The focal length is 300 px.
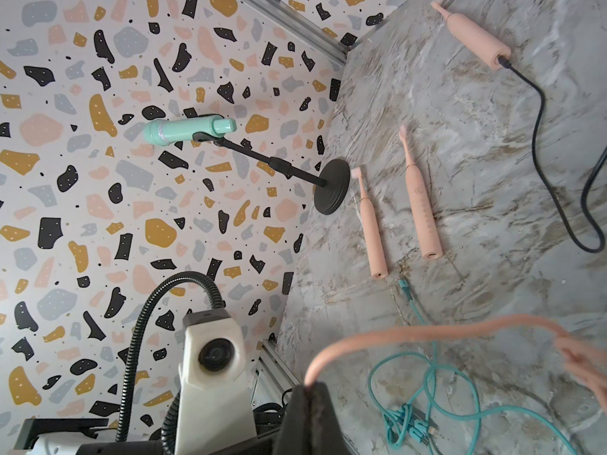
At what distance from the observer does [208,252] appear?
2.270 feet

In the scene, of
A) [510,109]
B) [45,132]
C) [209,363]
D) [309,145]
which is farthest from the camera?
[309,145]

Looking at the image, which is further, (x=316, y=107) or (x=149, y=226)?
(x=316, y=107)

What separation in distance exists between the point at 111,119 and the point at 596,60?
2.406ft

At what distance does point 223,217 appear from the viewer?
2.303ft

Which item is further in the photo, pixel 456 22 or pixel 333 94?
pixel 333 94

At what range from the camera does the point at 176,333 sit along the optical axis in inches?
26.34

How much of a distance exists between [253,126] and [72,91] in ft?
1.141

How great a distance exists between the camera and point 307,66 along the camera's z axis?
0.763 meters

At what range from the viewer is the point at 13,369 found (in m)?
0.554

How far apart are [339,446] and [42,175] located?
709 mm

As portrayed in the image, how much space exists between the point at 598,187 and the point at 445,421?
25.3cm

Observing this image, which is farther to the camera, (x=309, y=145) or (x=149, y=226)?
(x=309, y=145)

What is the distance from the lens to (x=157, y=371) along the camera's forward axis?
25.82 inches

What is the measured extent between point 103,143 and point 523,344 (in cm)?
72.7

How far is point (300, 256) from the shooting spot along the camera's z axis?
68.7 centimetres

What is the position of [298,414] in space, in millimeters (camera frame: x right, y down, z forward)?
(-1, 46, 78)

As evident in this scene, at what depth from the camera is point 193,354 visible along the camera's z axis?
170 mm

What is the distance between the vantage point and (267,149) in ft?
2.408

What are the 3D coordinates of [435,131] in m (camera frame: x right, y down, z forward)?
(0.190, -0.129, 0.424)

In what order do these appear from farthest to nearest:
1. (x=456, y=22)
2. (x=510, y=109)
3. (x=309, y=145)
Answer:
(x=309, y=145) → (x=456, y=22) → (x=510, y=109)

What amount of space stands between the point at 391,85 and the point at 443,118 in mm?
165

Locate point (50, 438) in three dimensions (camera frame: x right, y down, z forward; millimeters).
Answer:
(-291, 227, 346)
